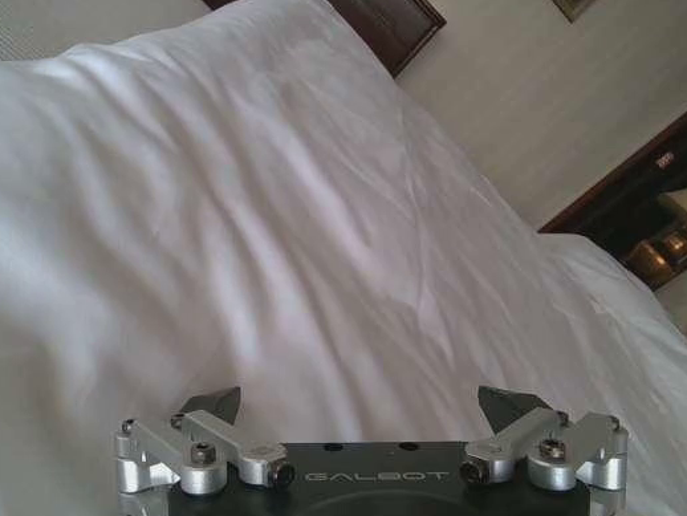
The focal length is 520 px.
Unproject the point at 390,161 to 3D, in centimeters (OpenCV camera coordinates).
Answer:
(5.9, -12.1, 66.4)

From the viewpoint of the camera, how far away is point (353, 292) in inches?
13.81

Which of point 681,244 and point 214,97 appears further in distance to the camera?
point 681,244

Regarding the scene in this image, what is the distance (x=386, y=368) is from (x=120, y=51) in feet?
0.956

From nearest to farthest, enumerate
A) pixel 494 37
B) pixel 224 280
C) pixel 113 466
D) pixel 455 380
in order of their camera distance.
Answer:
pixel 113 466
pixel 224 280
pixel 455 380
pixel 494 37

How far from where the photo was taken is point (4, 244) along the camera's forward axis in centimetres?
17.5

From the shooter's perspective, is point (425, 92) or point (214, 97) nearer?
point (214, 97)

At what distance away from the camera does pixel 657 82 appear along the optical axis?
3255mm

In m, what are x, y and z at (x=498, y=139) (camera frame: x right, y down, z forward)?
(1.003, -0.765, 3.448)

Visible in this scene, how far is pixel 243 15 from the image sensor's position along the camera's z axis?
728 mm

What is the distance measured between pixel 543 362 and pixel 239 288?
0.429 meters

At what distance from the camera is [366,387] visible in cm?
26.7

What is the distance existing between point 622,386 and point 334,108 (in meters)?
0.596

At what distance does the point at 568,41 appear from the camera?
3169mm

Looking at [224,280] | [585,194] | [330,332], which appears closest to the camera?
[224,280]

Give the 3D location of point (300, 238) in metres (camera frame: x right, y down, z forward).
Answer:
(-0.029, -0.013, 0.350)

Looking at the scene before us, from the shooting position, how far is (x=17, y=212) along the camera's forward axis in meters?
0.186

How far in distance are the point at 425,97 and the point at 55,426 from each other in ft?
11.209

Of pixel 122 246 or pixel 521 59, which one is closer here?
pixel 122 246

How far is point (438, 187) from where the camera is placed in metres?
0.788

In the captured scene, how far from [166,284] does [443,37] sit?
330.8 centimetres

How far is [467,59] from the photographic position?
127.09 inches

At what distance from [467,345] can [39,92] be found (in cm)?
34.2
